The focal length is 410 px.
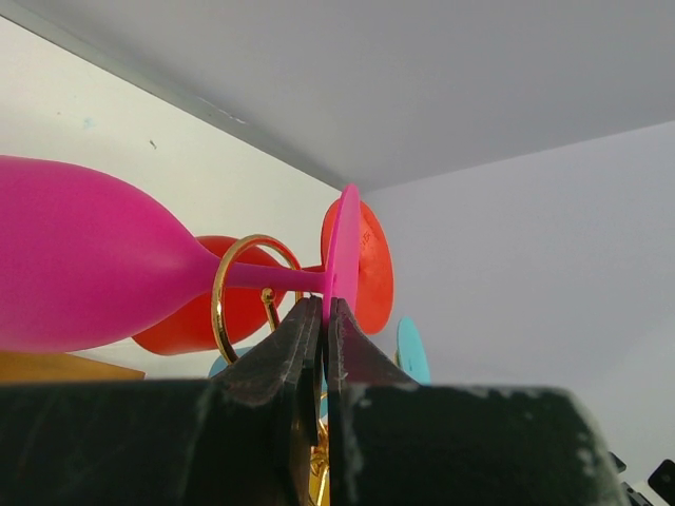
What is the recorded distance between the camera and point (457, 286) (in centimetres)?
97.1

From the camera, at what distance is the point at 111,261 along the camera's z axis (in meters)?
0.125

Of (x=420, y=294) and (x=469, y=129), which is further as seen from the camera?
(x=420, y=294)

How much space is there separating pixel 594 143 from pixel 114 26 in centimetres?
89.2

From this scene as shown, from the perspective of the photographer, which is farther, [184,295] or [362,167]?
[362,167]

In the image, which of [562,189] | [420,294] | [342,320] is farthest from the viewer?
[420,294]

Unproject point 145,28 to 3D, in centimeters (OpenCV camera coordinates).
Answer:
(-23.6, -27.3, 48.8)

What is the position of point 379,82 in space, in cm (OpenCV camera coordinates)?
(5.7, -26.7, 63.0)

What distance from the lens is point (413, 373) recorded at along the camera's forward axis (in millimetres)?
310

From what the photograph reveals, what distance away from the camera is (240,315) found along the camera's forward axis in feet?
0.850

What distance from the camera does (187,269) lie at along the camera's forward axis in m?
0.144

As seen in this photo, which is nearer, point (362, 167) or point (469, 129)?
point (469, 129)

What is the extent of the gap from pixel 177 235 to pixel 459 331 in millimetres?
895

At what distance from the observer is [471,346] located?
0.940 meters

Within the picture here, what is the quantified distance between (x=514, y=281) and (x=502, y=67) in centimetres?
47.8

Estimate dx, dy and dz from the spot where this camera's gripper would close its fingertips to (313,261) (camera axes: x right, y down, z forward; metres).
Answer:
(-0.054, -0.006, 0.703)

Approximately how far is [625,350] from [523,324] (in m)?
0.194

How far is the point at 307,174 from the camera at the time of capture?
2.910ft

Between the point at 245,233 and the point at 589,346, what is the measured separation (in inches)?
28.51

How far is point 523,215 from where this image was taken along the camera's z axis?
920mm

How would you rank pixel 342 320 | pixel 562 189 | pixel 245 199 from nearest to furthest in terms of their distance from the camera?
pixel 342 320 → pixel 245 199 → pixel 562 189

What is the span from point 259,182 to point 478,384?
64.5cm

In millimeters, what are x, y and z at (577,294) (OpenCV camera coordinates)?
(494, 79, 860)

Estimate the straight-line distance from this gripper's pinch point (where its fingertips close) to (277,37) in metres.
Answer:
0.476

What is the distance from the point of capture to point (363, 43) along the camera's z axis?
54.1 centimetres

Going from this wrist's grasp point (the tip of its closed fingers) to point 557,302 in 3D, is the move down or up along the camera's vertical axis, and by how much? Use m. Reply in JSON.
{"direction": "down", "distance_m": 0.080}

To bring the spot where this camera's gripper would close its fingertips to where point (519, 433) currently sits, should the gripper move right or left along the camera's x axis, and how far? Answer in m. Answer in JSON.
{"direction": "right", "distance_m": 0.018}
